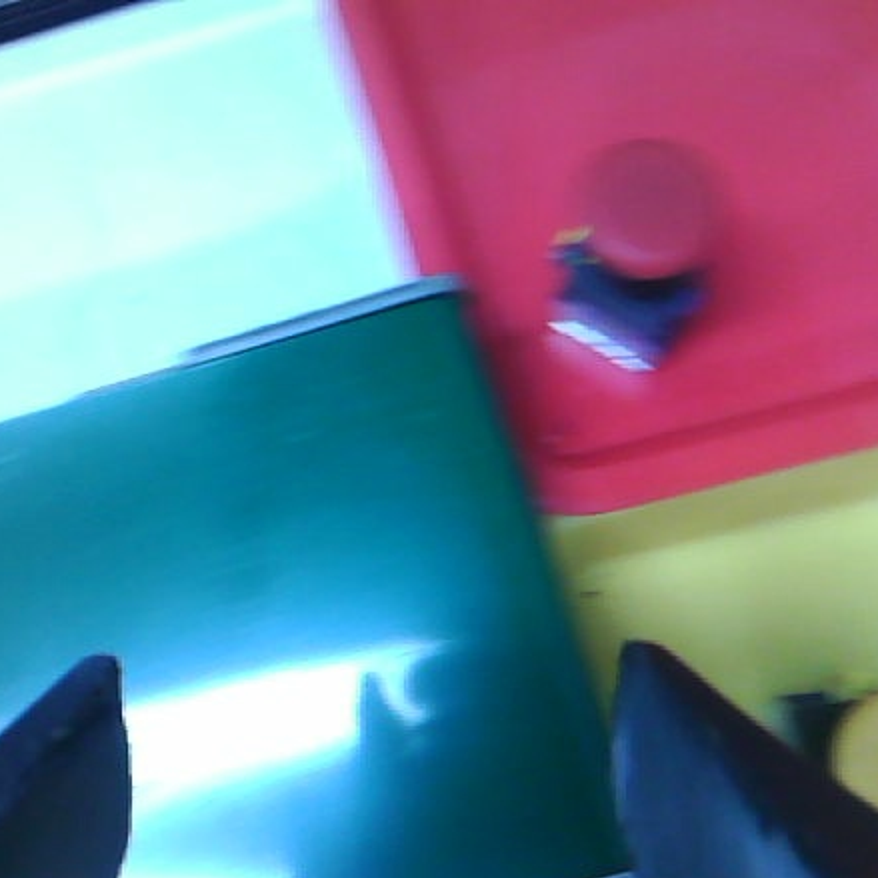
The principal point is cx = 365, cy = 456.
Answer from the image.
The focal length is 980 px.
(1) how far is the red button from the camera along each axis (x right, y down, z forward)? give three numbers in cm.
Solution: [7.5, -7.1, 26.1]
